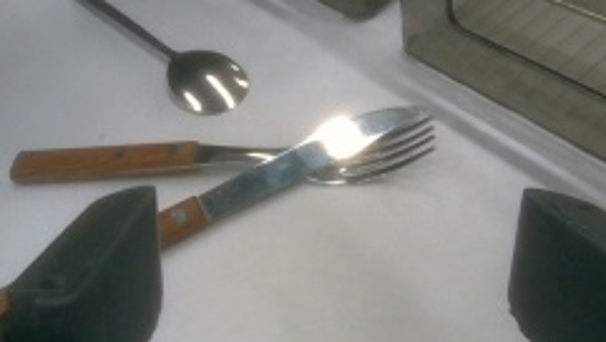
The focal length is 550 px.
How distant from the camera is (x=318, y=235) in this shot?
0.221 m

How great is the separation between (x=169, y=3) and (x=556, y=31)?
22.8cm

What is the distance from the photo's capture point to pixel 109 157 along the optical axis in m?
0.253

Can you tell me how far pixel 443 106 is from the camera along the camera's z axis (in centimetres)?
25.6

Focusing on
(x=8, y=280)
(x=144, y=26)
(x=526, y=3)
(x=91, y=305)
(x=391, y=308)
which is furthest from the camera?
(x=144, y=26)

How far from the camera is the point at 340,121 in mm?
254

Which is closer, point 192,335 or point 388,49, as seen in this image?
point 192,335

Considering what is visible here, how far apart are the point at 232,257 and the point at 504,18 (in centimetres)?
18.4

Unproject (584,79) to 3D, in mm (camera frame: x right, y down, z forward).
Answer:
(125, -41, 247)

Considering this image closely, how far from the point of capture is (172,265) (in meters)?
0.222

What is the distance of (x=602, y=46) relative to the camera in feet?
0.848

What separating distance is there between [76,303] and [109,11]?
325mm

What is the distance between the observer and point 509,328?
0.185 meters

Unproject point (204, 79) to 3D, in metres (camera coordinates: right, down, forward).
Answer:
(-0.052, -0.049, 0.290)

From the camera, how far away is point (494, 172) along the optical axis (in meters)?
0.227

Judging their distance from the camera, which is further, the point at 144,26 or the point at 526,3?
the point at 144,26

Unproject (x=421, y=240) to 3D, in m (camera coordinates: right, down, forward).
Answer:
(0.045, 0.027, 0.212)

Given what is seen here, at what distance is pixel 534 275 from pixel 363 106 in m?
0.178

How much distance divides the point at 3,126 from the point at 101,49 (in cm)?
7.4

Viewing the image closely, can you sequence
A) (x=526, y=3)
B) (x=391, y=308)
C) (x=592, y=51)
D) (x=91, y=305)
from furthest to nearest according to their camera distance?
(x=526, y=3)
(x=592, y=51)
(x=391, y=308)
(x=91, y=305)

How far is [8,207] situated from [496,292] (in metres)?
0.222

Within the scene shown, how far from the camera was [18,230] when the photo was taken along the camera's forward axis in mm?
248

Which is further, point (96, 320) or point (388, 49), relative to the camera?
point (388, 49)
